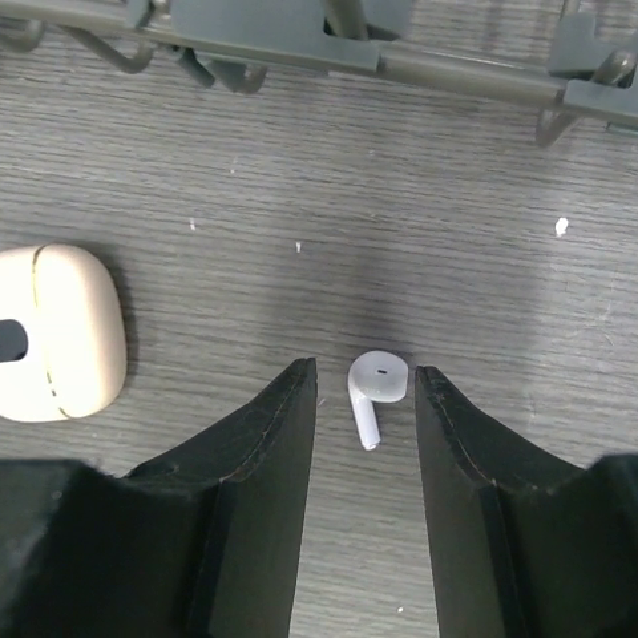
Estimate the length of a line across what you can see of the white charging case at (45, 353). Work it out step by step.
True size ≈ 5.1 cm
Edges: (30, 248), (55, 420)
Apparent size = √((55 − 30)² + (420 − 248)²) = 174 px
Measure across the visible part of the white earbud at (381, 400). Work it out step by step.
True size ≈ 1.5 cm
Edges: (351, 400), (399, 400)
Apparent size = 399 − 351 = 48 px
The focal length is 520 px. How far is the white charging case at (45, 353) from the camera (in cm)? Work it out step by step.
Distance from the camera = focal length × true size ÷ apparent size = 520 × 5.1 ÷ 174 = 15.2 cm
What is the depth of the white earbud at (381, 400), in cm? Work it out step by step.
Distance from the camera = focal length × true size ÷ apparent size = 520 × 1.5 ÷ 48 = 16.2 cm
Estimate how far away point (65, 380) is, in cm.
14.9
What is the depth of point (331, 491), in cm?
16.9
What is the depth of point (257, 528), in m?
0.077
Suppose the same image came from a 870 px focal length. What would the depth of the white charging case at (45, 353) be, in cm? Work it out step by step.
Distance from the camera = focal length × true size ÷ apparent size = 870 × 5.1 ÷ 174 = 25.5 cm
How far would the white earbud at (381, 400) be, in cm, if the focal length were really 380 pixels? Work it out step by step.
Distance from the camera = focal length × true size ÷ apparent size = 380 × 1.5 ÷ 48 = 11.9 cm
